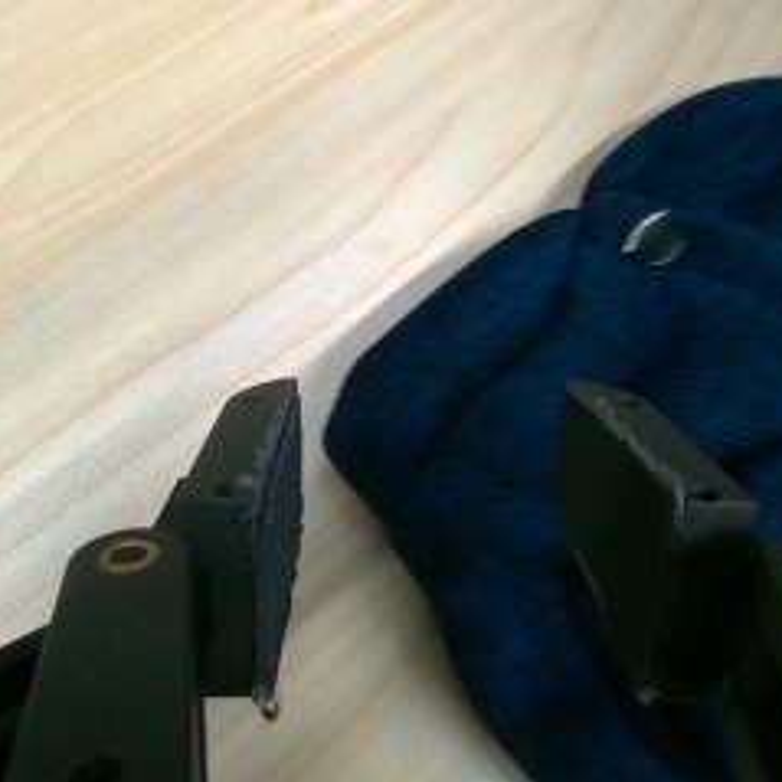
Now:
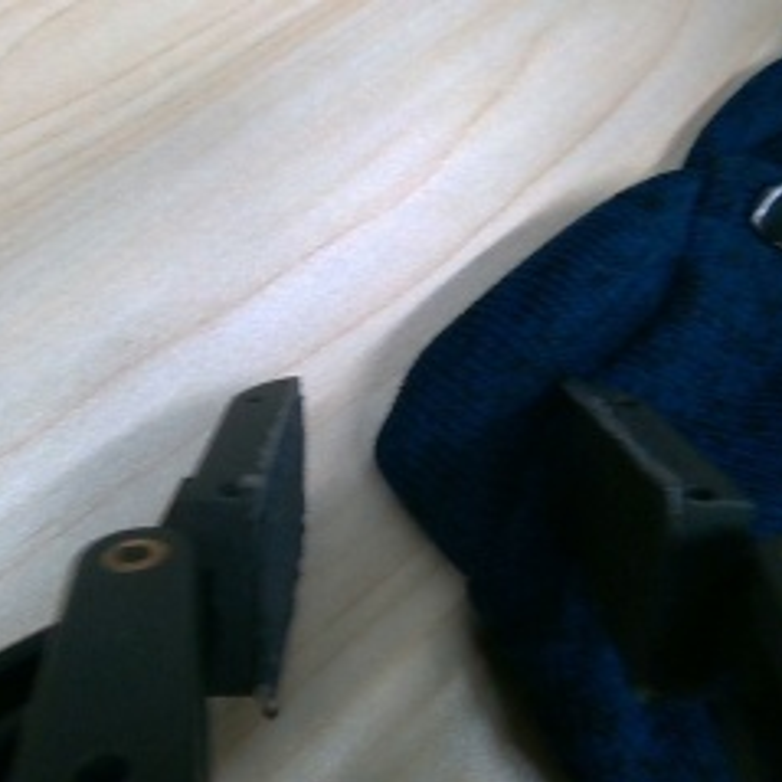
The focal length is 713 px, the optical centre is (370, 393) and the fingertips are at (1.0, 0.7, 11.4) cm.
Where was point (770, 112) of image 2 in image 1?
[645, 156]
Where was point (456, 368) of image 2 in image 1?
[381, 374]
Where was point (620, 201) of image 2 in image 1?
[513, 239]
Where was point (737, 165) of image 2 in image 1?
[610, 203]
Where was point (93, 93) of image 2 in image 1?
[107, 173]
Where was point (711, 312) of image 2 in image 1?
[585, 328]
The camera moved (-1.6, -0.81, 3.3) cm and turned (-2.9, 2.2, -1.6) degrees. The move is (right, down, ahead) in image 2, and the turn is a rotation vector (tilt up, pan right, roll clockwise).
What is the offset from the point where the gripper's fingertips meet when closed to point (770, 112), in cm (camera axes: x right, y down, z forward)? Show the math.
Same point in image 1: (645, 156)
Lens distortion: small
Without the rotation = (645, 156) rotated by (2.9, -2.2, 1.6) degrees = (626, 126)
Parallax in x = 626 - 770 = -144 px
Pixels from centre = 626 - 370 = 256 px
Depth = (focal length * move right - pixels from centre * move ahead) / parallax = (713 * (-1.6) - 256 * 3.3) / (-144) = (-1140.8 - 844.8) / (-144) = -1985.6 / (-144) = 13.8 cm
Right of the camera = (x - centre x) * depth / focal length = (770 - 370) * 13.8 / 713 = 7.7 cm
Down from the camera = (y - centre y) * depth / focal length = (112 - 393) * 13.8 / 713 = -5.4 cm
From the fingertips = (right, down, depth) - fingertips = (7.7, -5.4, 13.8) - (1.0, 0.7, 11.4) = (6.7, -6.1, 2.4) cm
Between the fingers? no
